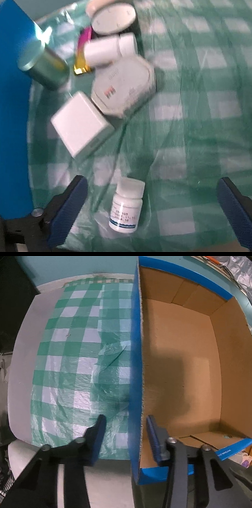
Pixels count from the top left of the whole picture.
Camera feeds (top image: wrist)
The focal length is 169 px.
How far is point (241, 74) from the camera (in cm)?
16.9
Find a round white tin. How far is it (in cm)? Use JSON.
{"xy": [114, 19], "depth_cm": 16.9}
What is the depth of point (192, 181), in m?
0.157
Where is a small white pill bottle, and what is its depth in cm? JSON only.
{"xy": [128, 208], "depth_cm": 13.7}
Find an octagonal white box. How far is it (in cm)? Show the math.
Pixel: (125, 86)
Endpoints: (97, 109), (149, 62)
Size in the image = √((149 - 97)² + (109 - 62)²) = 70 px
Physical size ≈ 6.9 cm
Distance = focal length · physical size / size in the image = 169 · 6.9 / 70 = 16.7 cm
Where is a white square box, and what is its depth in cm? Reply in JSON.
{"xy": [81, 123], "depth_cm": 15.1}
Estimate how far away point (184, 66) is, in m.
0.178
